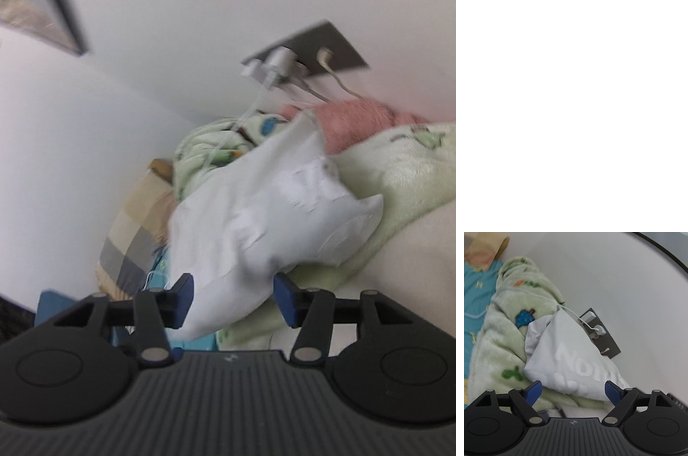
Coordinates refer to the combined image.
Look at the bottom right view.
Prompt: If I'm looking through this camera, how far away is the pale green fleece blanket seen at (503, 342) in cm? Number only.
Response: 21.4

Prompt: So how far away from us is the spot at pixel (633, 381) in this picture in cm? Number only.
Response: 56.5

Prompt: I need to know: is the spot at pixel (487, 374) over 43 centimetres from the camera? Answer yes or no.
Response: No

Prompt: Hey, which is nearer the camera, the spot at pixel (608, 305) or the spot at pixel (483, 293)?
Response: spot at pixel (483, 293)

